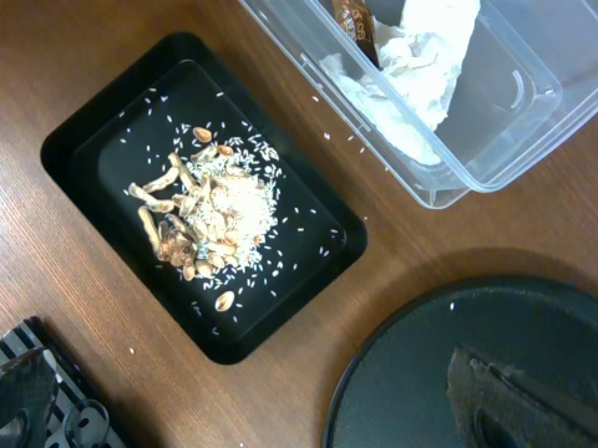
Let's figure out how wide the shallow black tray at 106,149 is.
I'd say 27.7 centimetres.
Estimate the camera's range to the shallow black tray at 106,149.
Its depth is about 40.7 centimetres.
